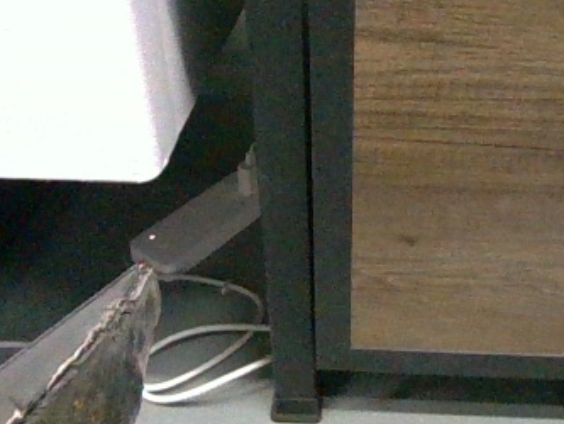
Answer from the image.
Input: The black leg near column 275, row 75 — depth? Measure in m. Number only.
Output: 0.442
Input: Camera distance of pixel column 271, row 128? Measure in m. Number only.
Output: 0.473
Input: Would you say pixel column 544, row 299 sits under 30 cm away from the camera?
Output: No
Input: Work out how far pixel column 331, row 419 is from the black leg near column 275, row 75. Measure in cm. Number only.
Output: 41.7
